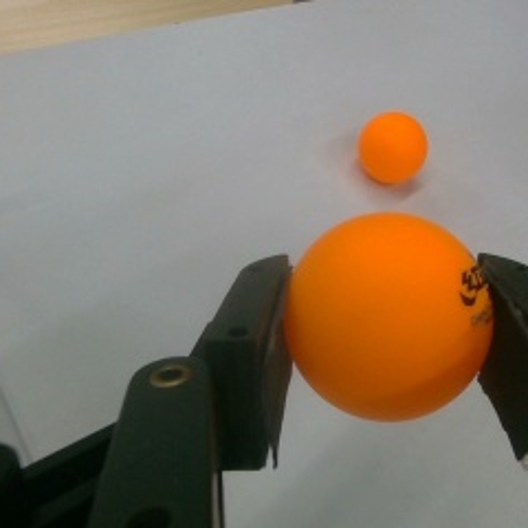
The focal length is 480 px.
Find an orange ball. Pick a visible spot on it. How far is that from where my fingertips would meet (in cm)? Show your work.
Where the fingertips would meet: at (377, 295), depth: about 11.4 cm
Orange ball: at (392, 137), depth: about 26.0 cm
Ahead = object depth - fingertip depth = 26.0 - 11.4 = 14.6 cm
Right of the fingertips: about 2.1 cm
Down from the fingertips: about -7.7 cm
Total distance = sqrt(ahead^2 + right^2 + down^2) = sqrt(14.6^2 + 2.1^2 + (-7.7)^2) = 16.6 cm
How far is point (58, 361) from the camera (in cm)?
18.4
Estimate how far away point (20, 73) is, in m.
0.268
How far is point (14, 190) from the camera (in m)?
0.223
